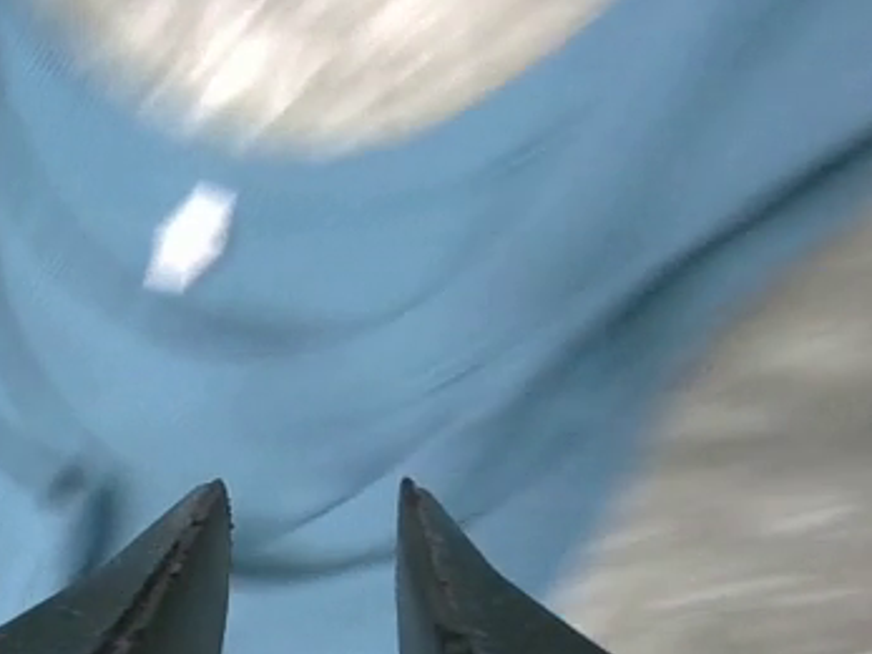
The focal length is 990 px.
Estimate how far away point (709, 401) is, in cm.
21.0
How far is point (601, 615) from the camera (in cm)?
22.3
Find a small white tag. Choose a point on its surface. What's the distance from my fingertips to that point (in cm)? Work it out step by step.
Where the fingertips would meet: pixel (308, 510), depth ≈ 14.9 cm
Small white tag: pixel (192, 240), depth ≈ 23.5 cm
Ahead = object depth - fingertip depth = 23.5 - 14.9 = 8.6 cm
Right of the fingertips ≈ -3.1 cm
Down from the fingertips ≈ -5.3 cm
Distance = √(ahead² + right² + down²) = √(8.6² + (-3.1)² + (-5.3)²) = 10.6 cm
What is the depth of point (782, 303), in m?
0.20
